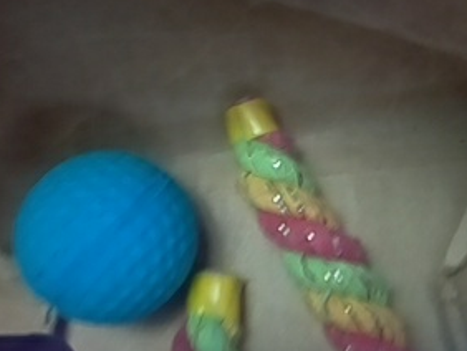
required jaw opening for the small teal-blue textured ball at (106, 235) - 3.8 centimeters
